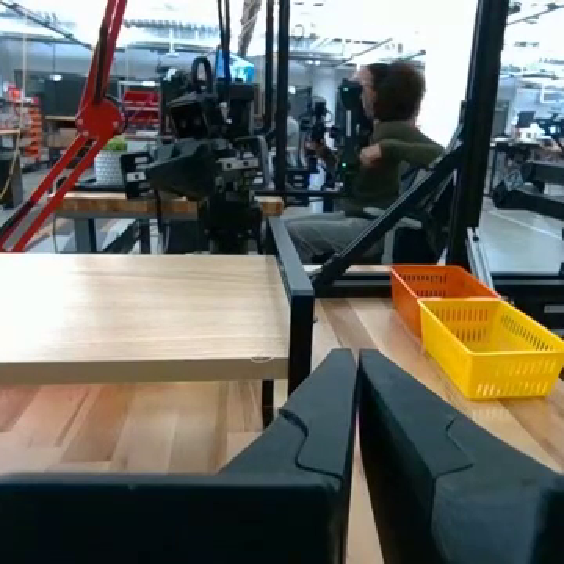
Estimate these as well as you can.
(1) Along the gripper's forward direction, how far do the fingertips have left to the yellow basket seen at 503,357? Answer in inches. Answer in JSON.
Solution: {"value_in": 13.3}
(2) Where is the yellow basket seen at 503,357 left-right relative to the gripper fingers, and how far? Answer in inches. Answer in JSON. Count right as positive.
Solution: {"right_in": 6.6}
